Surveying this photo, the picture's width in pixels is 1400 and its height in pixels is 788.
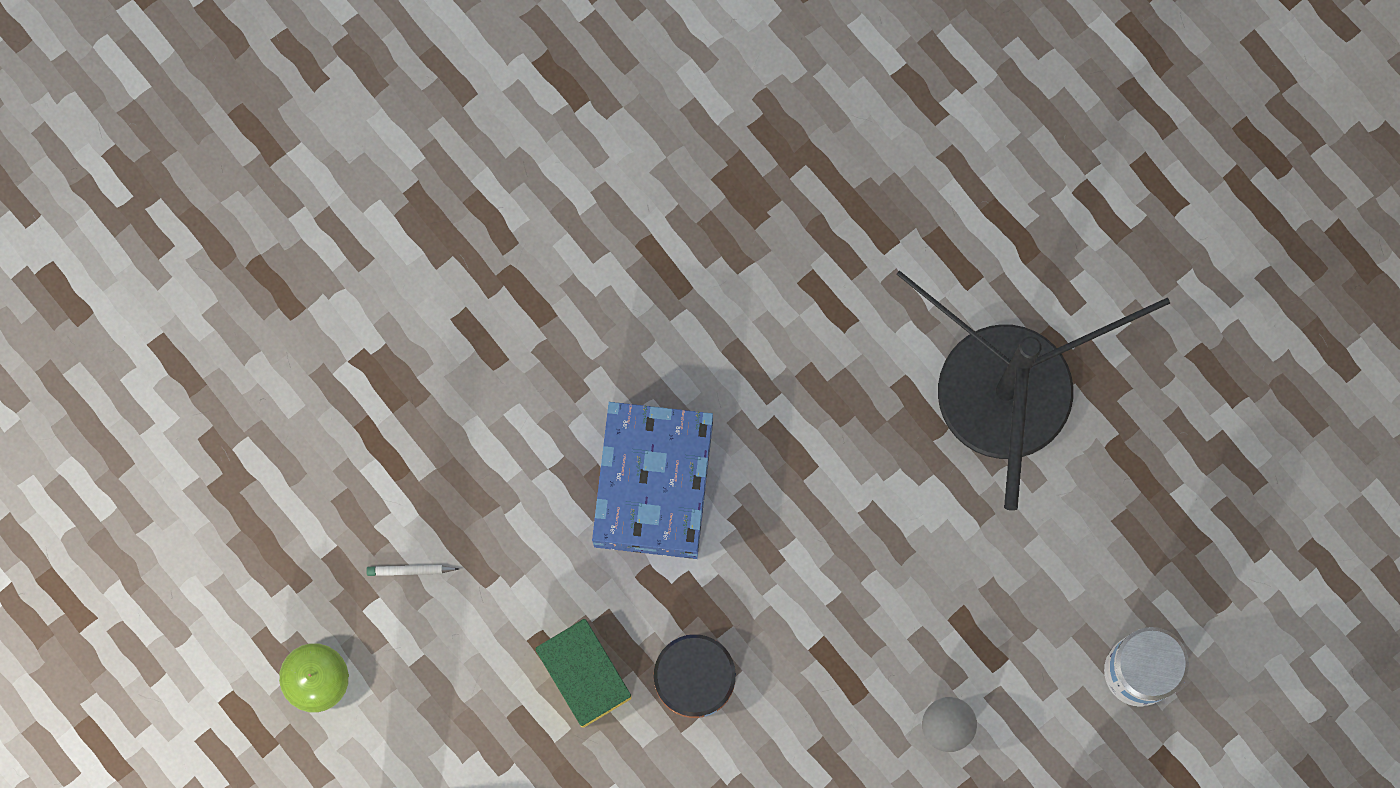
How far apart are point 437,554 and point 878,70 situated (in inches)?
27.55

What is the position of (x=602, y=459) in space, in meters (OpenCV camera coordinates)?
(-0.101, 0.068, 3.497)

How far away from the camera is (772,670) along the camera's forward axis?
3.534 m

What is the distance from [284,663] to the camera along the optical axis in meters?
3.487

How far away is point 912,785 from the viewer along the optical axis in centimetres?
351.5

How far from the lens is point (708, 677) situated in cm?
349.8

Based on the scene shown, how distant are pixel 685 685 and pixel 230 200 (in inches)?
28.02

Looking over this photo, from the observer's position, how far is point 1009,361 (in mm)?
3423

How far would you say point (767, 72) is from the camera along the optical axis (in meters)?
3.632

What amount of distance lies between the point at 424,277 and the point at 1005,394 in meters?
0.628

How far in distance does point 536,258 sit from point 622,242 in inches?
3.66

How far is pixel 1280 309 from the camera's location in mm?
3591

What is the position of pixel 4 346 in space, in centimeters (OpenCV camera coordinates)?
(-73.7, -5.0, 358.8)

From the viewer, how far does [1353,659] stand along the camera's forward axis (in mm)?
3534
